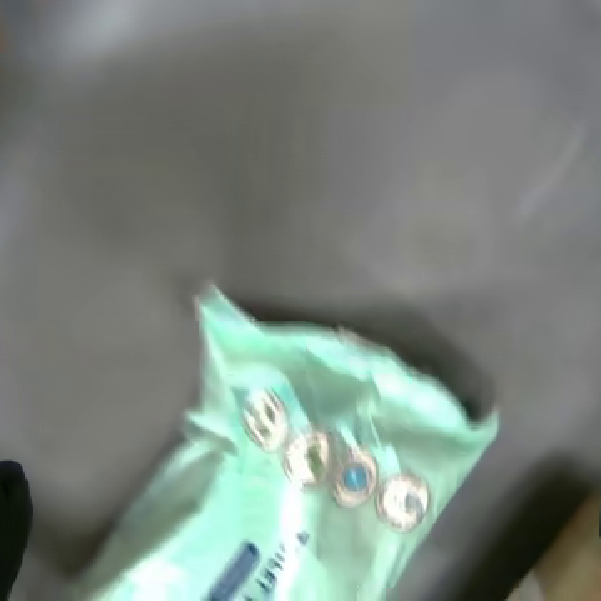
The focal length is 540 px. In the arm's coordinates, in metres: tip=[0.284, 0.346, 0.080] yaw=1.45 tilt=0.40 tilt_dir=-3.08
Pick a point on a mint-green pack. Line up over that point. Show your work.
Mint-green pack: at (323, 484)
Going straight down, the gripper lands at: (316, 429)
Error right in the picture ≈ 0.002 m
Error up in the picture ≈ -0.014 m
Picture right, in the arm's axes = (cos(yaw), sin(yaw)) = (cos(1.45), sin(1.45)) = (0.121, 0.993)
Picture up, in the arm's axes = (-sin(yaw), cos(yaw)) = (-0.993, 0.121)
Move = error right × picture right + error up × picture up = 0.002 × (0.121, 0.993) + (-0.014) × (-0.993, 0.121) = (0.014, 0.000) m
Target = tip + move = (0.284, 0.346) + (0.014, 0.000) = (0.298, 0.346) m
Distance to move = √(0.014² + 0.000²) = 0.014 m
Lined up before moving (within 0.02 m)? 0.014 < 0.02, so yes
